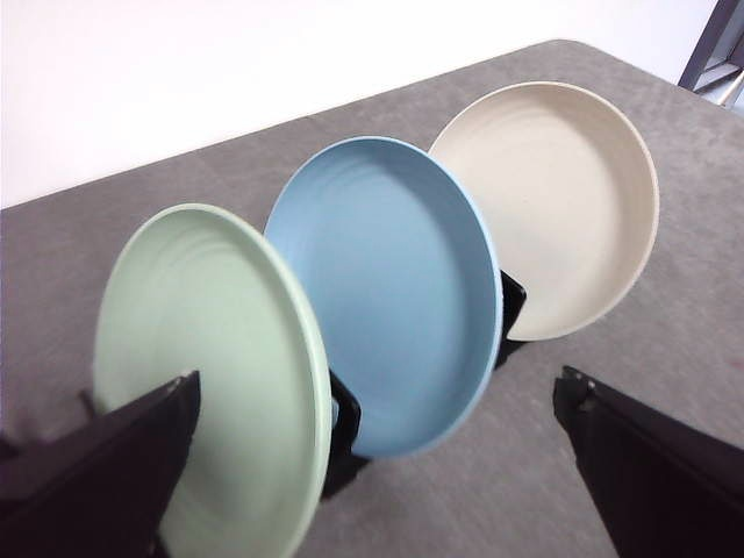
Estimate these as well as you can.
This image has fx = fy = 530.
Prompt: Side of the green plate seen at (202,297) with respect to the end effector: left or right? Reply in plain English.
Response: The green plate seen at (202,297) is positioned to the gripper's left.

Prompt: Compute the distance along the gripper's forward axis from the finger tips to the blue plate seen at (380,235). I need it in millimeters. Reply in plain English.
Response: Measured along the approach axis, the fingertips are short of the blue plate seen at (380,235) by 233mm.

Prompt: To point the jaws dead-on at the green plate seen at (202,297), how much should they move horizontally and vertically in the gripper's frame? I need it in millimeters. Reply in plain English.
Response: Aligning the claw with the green plate seen at (202,297) in gripper coordinates takes 96mm to the left and 37mm down.

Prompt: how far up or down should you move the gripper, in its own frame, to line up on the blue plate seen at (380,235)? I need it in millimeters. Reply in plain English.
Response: For the arm to point straight at the blue plate seen at (380,235), its up/down shift in gripper coordinates is 26mm down.

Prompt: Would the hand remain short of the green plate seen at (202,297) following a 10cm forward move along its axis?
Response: Yes.

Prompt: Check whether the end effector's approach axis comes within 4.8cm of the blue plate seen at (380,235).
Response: Yes.

